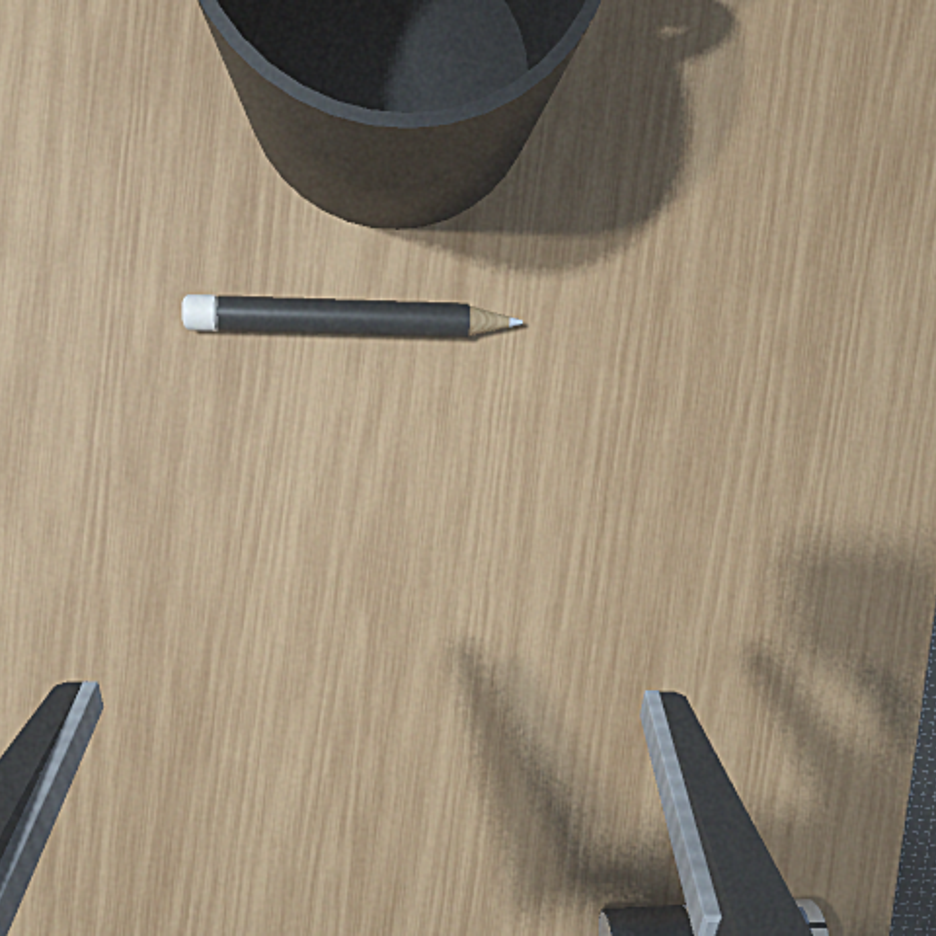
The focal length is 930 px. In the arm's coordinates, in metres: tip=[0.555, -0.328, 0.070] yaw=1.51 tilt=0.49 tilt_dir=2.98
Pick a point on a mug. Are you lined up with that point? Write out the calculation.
Mug: pixel (400, 75)
Going straight down, the gripper lands at: (375, 546)
Offset right in the image ≈ 0.003 m
Offset up in the image ≈ 0.145 m
Image right, in the arm's axes = (cos(yaw), sin(yaw)) = (cos(1.51), sin(1.51)) = (0.061, 0.998)
Image up, in the arm's axes = (-sin(yaw), cos(yaw)) = (-0.998, 0.061)
Move = offset right · image right + offset up · image up = 0.003 · (0.061, 0.998) + 0.145 · (-0.998, 0.061) = (-0.145, 0.012) m
New position = tip + move = (0.555, -0.328) + (-0.145, 0.012) = (0.410, -0.316) m
Length of the move = √((-0.145)² + 0.012²) = 0.145 m
Lined up (within 0.02 m)? 0.145 ≥ 0.02, so no
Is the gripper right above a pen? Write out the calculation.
Pen: pixel (338, 316)
Going straight down, the gripper lands at: (375, 546)
Offset right in the image ≈ -0.013 m
Offset up in the image ≈ 0.070 m
Image right, in the arm's axes = (cos(yaw), sin(yaw)) = (cos(1.51), sin(1.51)) = (0.061, 0.998)
Image up, in the arm's axes = (-sin(yaw), cos(yaw)) = (-0.998, 0.061)
Move = offset right · image right + offset up · image up = -0.013 · (0.061, 0.998) + 0.070 · (-0.998, 0.061) = (-0.071, -0.009) m
New position = tip + move = (0.555, -0.328) + (-0.071, -0.009) = (0.484, -0.337) m
Length of the move = √((-0.071)² + (-0.009)²) = 0.072 m
Lined up (within 0.02 m)? 0.072 ≥ 0.02, so no
